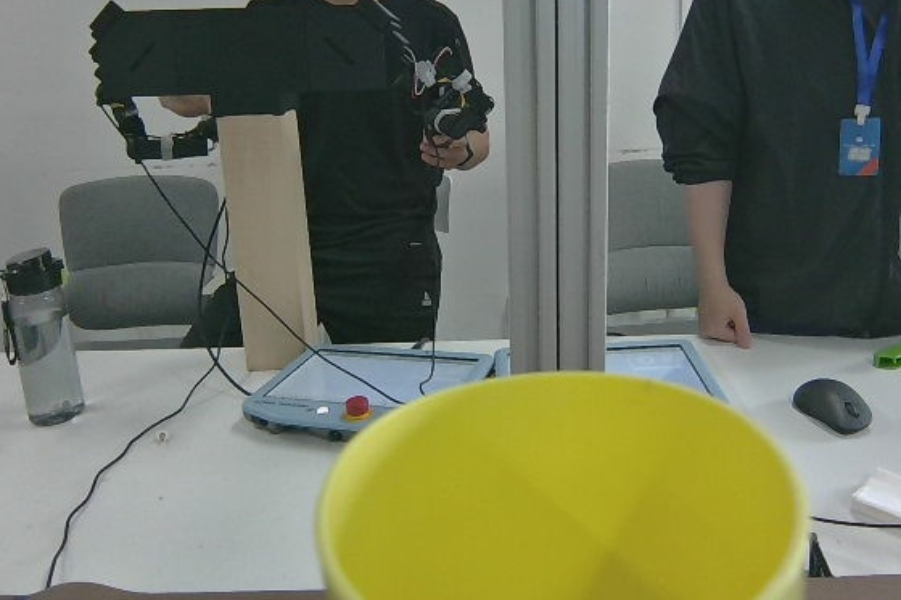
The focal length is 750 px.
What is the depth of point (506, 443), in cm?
15.1
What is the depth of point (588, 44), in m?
0.436
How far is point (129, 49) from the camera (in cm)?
104.9
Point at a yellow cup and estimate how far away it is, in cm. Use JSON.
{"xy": [557, 486], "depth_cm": 15.4}
